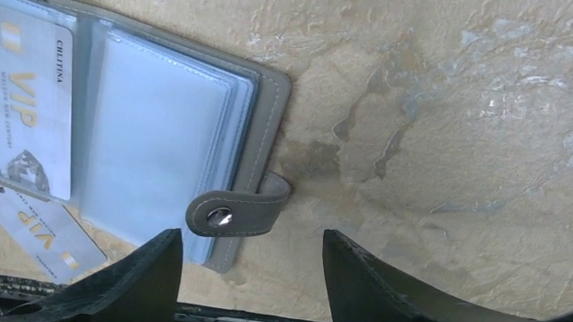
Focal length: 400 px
need to line the fingers up with the silver VIP card @ (8, 45), which way, left or right?
left

need to line the fingers up with the grey card holder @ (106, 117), which way, left or right?
left

how far is the grey card holder in front of gripper along the direction its pointing
Give it in cm.
4.8

distance camera the silver VIP card @ (8, 45)
Give it in cm.
16.3

